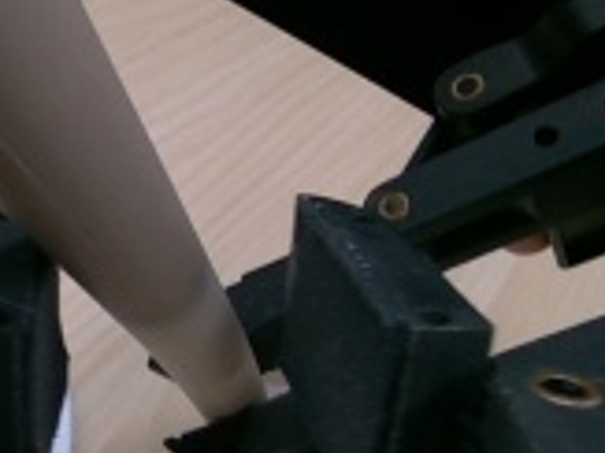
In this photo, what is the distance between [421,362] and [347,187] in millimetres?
351

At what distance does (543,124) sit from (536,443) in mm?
81

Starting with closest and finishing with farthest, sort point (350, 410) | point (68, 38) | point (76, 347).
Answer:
point (68, 38)
point (350, 410)
point (76, 347)

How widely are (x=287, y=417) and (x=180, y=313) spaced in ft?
0.140

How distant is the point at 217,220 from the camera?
37.2 cm

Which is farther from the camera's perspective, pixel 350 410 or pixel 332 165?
pixel 332 165

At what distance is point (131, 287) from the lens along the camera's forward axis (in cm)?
9.3

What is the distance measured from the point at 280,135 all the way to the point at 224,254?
4.23 inches

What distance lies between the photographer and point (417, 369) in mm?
81

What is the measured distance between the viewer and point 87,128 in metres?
0.074

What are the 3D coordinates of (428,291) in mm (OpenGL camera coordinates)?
(12, -7, -88)

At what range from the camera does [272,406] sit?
0.137 meters

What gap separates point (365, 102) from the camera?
50.4 cm

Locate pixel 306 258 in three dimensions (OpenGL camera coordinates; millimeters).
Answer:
(0, -4, -104)

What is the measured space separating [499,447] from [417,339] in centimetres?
1.2

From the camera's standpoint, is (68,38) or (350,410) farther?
(350,410)

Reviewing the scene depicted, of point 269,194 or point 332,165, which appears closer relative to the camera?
point 269,194

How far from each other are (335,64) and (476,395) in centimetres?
45.7

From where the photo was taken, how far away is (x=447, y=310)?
0.084 metres

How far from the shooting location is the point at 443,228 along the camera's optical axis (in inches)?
5.67

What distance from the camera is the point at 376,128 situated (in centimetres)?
48.6

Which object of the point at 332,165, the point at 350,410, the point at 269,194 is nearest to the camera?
the point at 350,410

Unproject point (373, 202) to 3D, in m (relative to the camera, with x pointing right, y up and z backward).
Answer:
(0.011, 0.004, -0.146)
